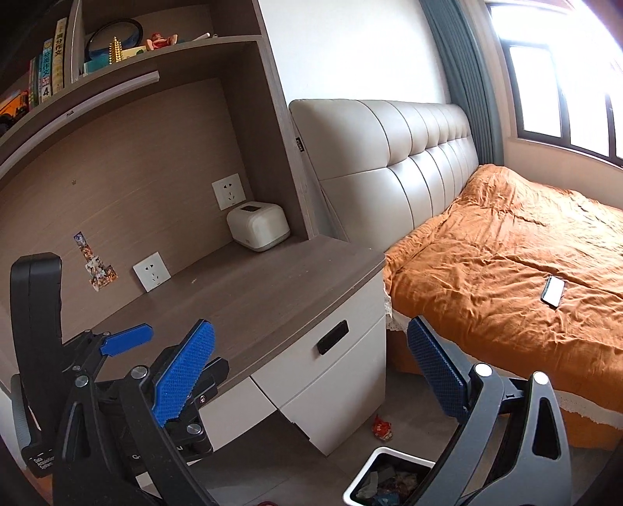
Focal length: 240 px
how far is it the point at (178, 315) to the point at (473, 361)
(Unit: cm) 78.6 centimeters
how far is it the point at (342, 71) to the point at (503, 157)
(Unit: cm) 173.6 centimeters
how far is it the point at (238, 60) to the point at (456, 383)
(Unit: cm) 67.4 centimeters
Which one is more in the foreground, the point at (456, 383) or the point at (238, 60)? the point at (456, 383)
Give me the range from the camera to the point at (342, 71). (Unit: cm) 78.5 centimeters
